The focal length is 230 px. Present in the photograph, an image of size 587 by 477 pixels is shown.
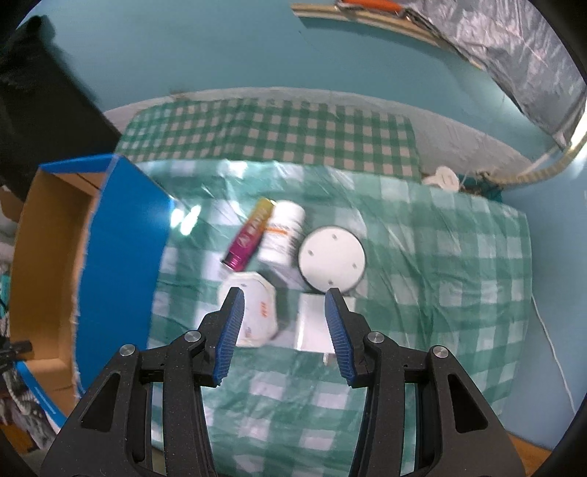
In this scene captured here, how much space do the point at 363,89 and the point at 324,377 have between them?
0.75 m

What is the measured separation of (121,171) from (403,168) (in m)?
0.67

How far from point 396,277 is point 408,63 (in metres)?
0.62

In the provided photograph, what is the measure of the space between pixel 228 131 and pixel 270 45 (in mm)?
309

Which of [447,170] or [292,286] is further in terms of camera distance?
[447,170]

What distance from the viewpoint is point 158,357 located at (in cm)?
6.5

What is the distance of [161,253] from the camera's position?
22.5cm

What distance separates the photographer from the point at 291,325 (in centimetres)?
20.1

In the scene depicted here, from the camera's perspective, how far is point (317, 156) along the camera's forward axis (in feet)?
2.06

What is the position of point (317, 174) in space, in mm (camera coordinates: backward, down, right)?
(-237, -69, 36)

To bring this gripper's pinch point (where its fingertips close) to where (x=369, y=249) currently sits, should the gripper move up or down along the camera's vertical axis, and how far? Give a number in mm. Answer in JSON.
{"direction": "up", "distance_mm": 25}

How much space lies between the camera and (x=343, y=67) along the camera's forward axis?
512 mm

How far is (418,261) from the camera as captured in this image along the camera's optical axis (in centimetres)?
20.5

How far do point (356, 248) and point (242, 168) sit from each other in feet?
0.50

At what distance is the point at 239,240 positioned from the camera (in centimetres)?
21.5

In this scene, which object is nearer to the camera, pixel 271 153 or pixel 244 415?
pixel 244 415

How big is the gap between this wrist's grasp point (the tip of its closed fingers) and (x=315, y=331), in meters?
0.07

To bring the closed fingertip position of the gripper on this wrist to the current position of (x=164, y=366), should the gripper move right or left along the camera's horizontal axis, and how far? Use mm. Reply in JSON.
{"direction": "left", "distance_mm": 43}

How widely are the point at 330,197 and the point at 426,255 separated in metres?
0.12

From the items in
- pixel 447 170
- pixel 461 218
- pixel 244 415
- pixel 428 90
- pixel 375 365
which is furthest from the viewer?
pixel 447 170

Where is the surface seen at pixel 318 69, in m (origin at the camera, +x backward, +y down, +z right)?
(-0.542, -0.509, 0.103)

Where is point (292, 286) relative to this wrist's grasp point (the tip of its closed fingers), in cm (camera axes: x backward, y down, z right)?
(-8.1, 0.9, 0.6)

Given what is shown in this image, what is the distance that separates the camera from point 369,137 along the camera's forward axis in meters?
0.62

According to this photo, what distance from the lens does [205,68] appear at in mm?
573

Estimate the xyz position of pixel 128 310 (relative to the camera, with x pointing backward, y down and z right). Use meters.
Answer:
(-0.168, 0.068, -0.147)

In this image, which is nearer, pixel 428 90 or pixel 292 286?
pixel 292 286

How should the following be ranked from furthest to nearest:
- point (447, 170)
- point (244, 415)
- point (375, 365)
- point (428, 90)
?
1. point (447, 170)
2. point (428, 90)
3. point (244, 415)
4. point (375, 365)
